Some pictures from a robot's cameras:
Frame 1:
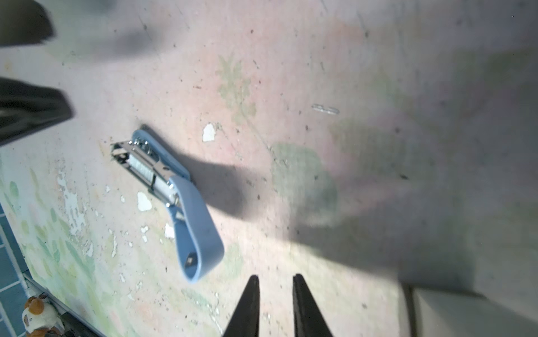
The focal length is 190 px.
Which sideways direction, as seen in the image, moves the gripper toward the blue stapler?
left

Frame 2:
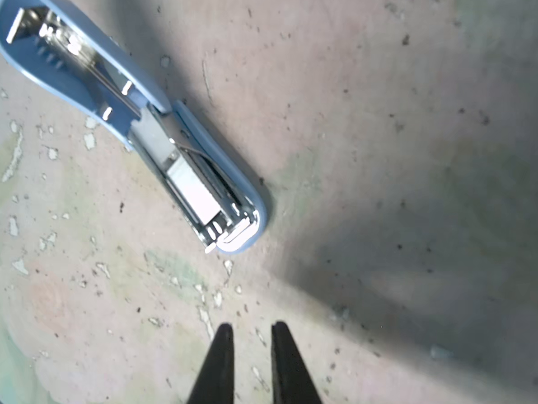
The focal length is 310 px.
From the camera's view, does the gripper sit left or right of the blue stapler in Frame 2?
right

